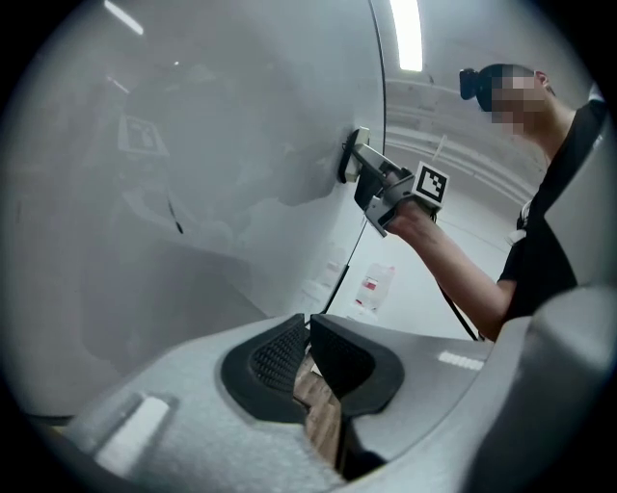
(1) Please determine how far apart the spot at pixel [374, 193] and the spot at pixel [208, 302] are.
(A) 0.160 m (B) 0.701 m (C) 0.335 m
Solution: C
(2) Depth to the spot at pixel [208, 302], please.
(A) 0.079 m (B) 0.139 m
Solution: B
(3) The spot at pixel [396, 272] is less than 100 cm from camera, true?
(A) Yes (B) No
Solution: B
